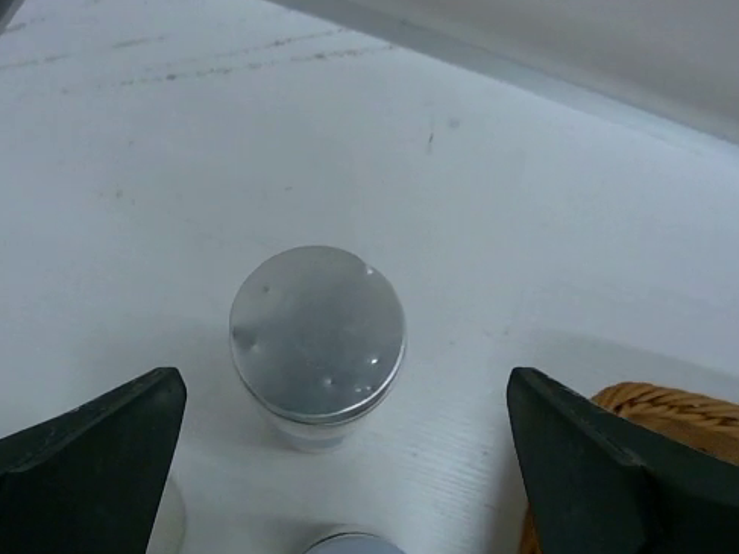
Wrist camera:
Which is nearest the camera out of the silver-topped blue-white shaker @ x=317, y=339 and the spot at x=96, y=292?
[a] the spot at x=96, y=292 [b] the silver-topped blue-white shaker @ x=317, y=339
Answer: [b] the silver-topped blue-white shaker @ x=317, y=339
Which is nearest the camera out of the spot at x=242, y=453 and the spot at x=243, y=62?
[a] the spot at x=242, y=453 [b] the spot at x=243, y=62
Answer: [a] the spot at x=242, y=453
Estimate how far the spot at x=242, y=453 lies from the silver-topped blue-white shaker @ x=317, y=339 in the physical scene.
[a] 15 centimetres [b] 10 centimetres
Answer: [a] 15 centimetres
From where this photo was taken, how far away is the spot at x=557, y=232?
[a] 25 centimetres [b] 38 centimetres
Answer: [b] 38 centimetres
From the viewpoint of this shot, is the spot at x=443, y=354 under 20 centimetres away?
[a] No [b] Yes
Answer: [a] No
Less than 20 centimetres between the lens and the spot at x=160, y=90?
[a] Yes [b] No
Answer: [b] No
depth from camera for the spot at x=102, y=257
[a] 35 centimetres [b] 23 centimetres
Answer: [a] 35 centimetres
